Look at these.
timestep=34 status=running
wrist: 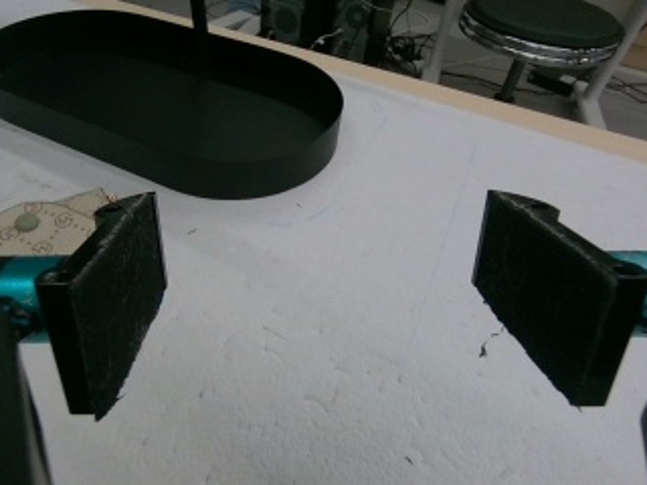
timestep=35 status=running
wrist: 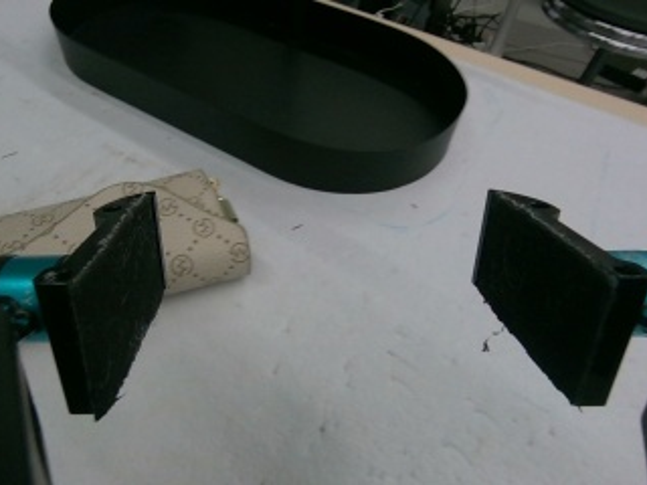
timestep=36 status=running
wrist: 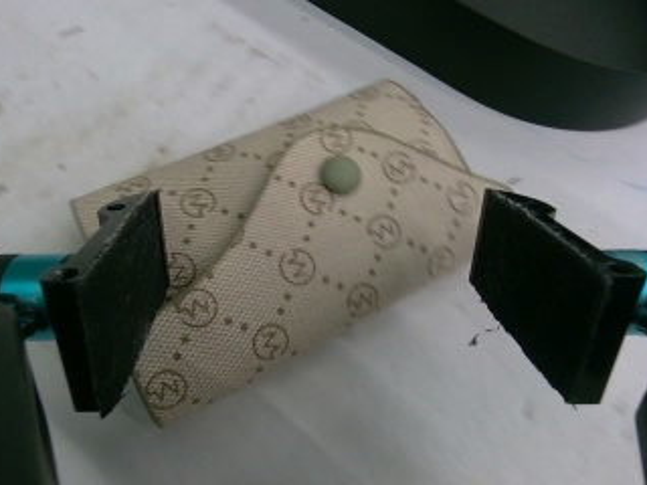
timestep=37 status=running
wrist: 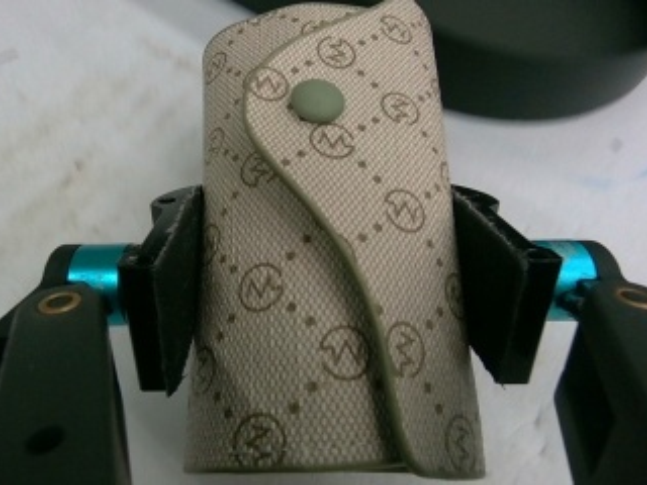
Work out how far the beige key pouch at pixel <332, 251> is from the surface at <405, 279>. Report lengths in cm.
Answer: About 1.4 cm apart.
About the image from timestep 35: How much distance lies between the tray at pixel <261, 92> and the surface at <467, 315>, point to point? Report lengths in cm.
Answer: ~19.7 cm
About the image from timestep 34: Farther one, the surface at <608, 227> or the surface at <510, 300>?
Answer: The surface at <608, 227> is more distant.
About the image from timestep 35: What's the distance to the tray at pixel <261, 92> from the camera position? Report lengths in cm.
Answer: About 29.8 cm.
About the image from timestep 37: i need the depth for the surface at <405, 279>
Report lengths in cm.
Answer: Close to 8.1 cm.
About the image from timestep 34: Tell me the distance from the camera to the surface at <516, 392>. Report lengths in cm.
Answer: It's about 20.3 cm away.
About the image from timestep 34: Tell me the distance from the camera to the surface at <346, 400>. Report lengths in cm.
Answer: Roughly 19.0 cm.
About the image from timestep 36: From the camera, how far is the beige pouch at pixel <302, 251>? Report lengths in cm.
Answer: Around 10.1 cm.
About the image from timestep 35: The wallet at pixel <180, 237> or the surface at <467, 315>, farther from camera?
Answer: My answer is the surface at <467, 315>.
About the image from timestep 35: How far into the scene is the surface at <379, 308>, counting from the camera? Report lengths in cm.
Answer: 19.8 cm, roughly.
